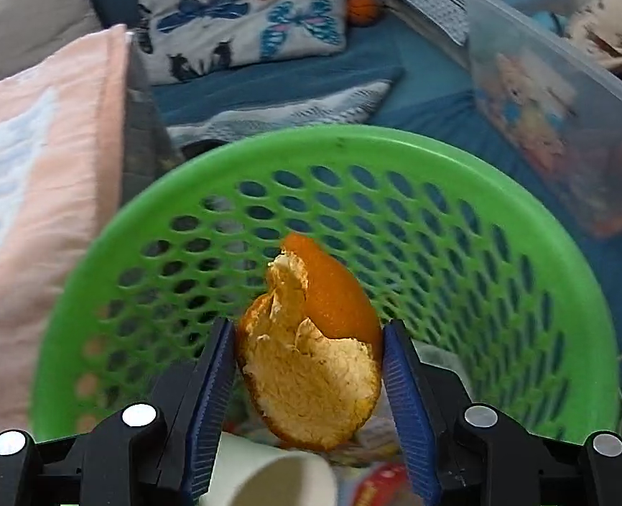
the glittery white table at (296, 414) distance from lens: No glittery white table in this image
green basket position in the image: (582, 273)
